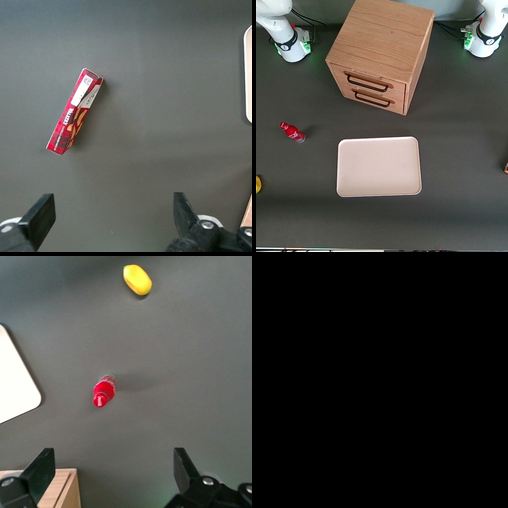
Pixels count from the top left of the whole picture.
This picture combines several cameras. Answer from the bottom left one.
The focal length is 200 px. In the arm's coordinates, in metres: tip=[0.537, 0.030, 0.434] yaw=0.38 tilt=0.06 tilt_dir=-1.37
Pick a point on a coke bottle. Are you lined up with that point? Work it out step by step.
Coke bottle: at (103, 391)
Where the gripper would land: (123, 373)
Error right in the image ≈ -0.041 m
Error up in the image ≈ -0.018 m
Image right, in the arm's axes = (cos(yaw), sin(yaw)) = (cos(0.38), sin(0.38)) = (0.929, 0.371)
Image up, in the arm's axes = (-sin(yaw), cos(yaw)) = (-0.371, 0.929)
Move = error right × image right + error up × image up = -0.041 × (0.929, 0.371) + (-0.018) × (-0.371, 0.929) = (-0.031, -0.032) m
Goal = tip + move = (0.537, 0.030) + (-0.031, -0.032) = (0.506, -0.002) m
Length of the move = √((-0.031)² + (-0.032)²) = 0.045 m
Lined up (within 0.02 m)? 0.045 ≥ 0.02, so no
